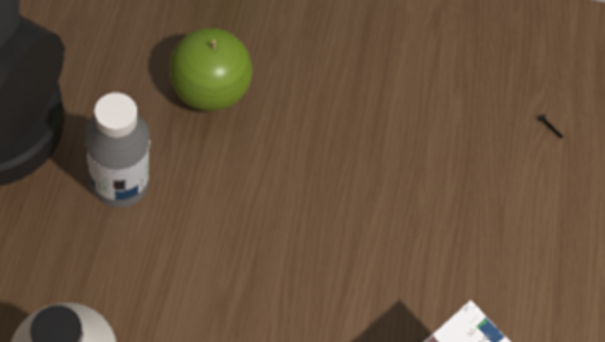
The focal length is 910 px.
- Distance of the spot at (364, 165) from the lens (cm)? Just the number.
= 81.3
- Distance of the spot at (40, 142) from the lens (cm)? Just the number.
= 73.6
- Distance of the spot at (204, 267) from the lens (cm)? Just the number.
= 74.7
